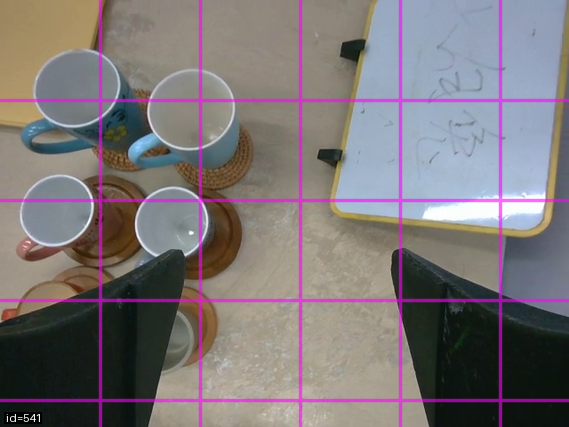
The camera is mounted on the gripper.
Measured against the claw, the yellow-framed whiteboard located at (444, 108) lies right.
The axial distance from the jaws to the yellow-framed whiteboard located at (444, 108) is 0.238 meters.
